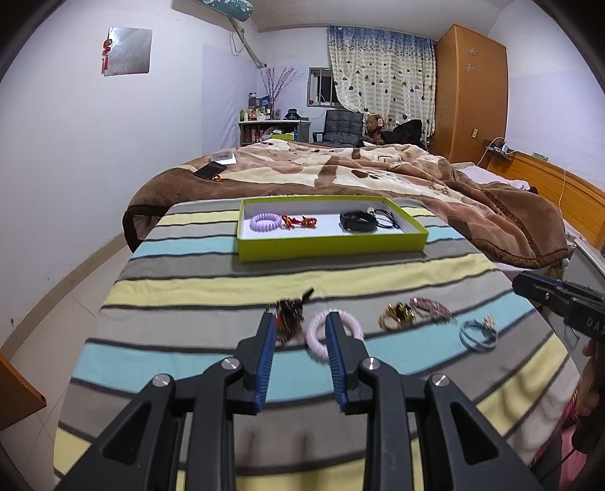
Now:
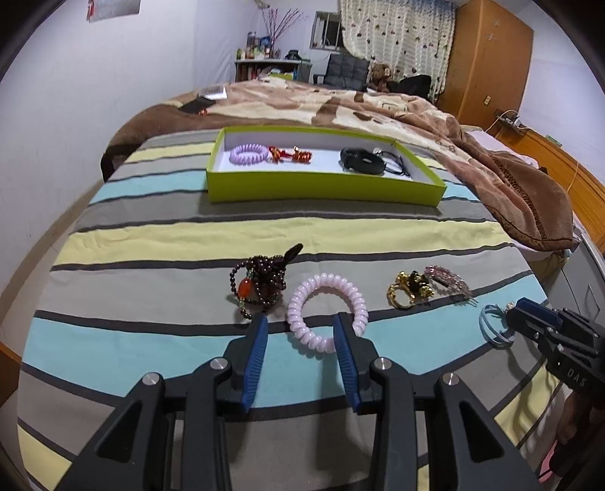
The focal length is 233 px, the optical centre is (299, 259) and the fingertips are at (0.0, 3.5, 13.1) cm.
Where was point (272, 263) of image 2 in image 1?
[293, 303]
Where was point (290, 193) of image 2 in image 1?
[302, 254]
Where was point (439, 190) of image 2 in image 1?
[422, 237]
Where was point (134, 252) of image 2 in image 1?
[183, 299]
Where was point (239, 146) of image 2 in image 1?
[257, 215]
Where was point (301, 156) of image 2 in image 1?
[308, 221]
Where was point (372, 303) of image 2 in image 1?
[366, 327]
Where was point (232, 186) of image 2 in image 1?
[258, 250]
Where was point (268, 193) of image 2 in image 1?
[285, 255]
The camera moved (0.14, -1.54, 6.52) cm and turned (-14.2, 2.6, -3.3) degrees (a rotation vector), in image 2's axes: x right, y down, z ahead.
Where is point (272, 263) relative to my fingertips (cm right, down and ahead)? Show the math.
In image 1: (293, 303)
Lens distortion: small
With the camera's turn undone = (293, 303) rotated by (14.2, -2.6, 3.3) degrees = (282, 244)
Disparity in y = 244 - 263 = -19 px
Pixels from centre = 244 - 259 = -15 px
Depth = (focal length * move down - pixels from centre * move ahead) / disparity = (233 * (-1.54) - (-15) * 6.52) / (-19) = (-358.82 - (-97.8)) / (-19) = -261.02 / (-19) = 13.7 cm
Right of the camera = (x - centre x) * depth / focal length = (272 - 299) * 13.7 / 233 = -1.6 cm
Down from the camera = (y - centre y) * depth / focal length = (263 - 259) * 13.7 / 233 = 0.2 cm
From the fingertips = (right, down, depth) - fingertips = (-1.6, 0.2, 13.7) - (0.0, 3.5, 13.1) = (-1.6, -3.3, 0.6) cm
Between the fingers? no
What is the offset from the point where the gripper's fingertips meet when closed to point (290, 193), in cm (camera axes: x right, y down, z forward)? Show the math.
In image 1: (302, 254)
Lens distortion: small
With the camera's turn undone = (302, 254) rotated by (14.2, -2.6, 3.3) degrees = (293, 195)
Disparity in x = 293 - 290 = 3 px, too small to triangulate
Depth ≈ 21.9 cm
Right of the camera ≈ -0.9 cm
Down from the camera ≈ -6.4 cm
From the fingertips = (right, down, depth) - fingertips = (-0.9, -6.4, 21.9) - (0.0, 3.5, 13.1) = (-0.9, -9.9, 8.8) cm
Between the fingers? no
